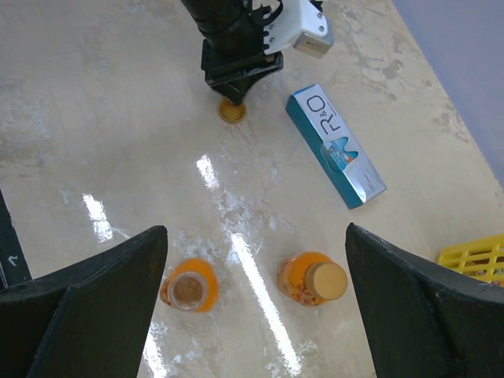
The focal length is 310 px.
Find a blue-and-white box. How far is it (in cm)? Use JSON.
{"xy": [335, 146], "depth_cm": 44.4}
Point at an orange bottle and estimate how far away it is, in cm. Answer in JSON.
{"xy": [190, 289], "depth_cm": 30.8}
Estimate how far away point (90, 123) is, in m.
0.435
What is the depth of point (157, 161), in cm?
43.8
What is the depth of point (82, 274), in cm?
8.5
